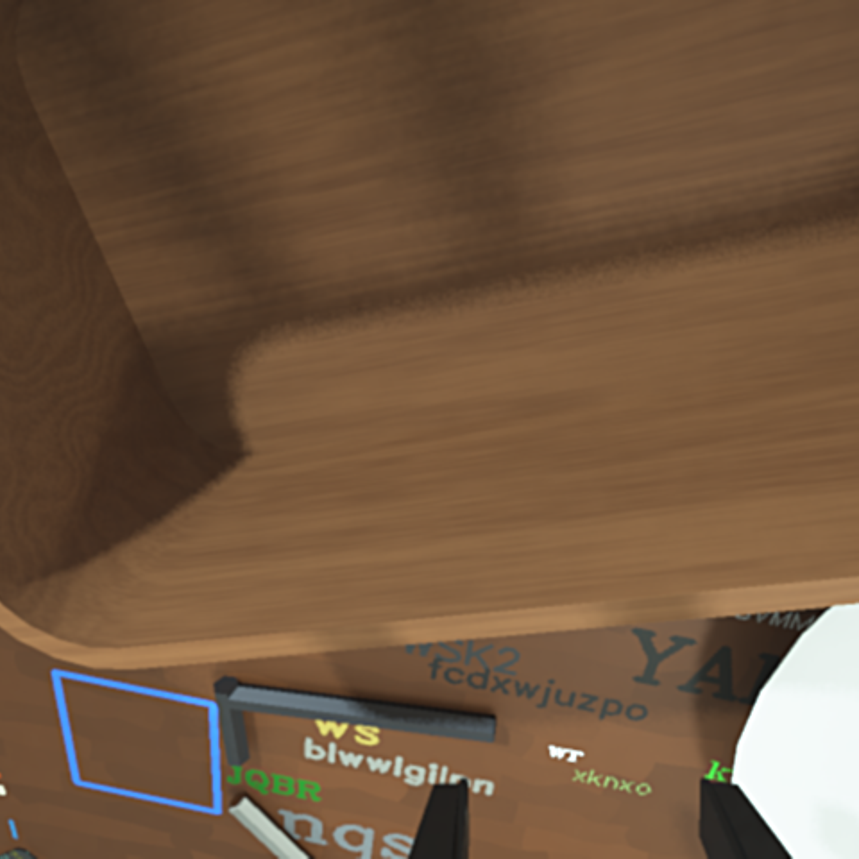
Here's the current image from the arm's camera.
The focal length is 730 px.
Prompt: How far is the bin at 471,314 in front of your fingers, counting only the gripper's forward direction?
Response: 4.6 cm in the pointing direction.

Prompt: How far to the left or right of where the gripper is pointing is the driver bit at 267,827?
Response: Approximately 8.2 cm to the left.

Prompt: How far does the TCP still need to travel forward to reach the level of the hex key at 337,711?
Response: Around 8.4 cm forward.

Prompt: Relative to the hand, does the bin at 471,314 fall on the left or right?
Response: Left, that's it.

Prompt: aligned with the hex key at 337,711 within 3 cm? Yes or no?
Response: No.

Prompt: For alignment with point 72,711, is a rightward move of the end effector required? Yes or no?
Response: No.

